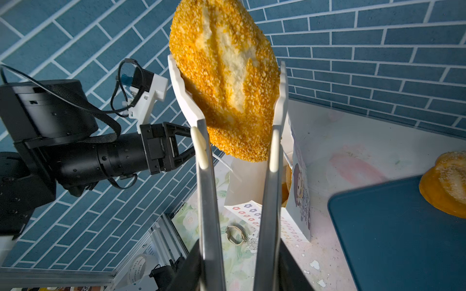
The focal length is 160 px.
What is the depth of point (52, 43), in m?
0.370
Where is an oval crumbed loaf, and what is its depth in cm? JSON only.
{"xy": [226, 83], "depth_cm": 12.9}
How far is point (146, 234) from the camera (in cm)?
70.6
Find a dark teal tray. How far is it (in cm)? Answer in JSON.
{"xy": [403, 239], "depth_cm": 36.5}
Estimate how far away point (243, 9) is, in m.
0.118
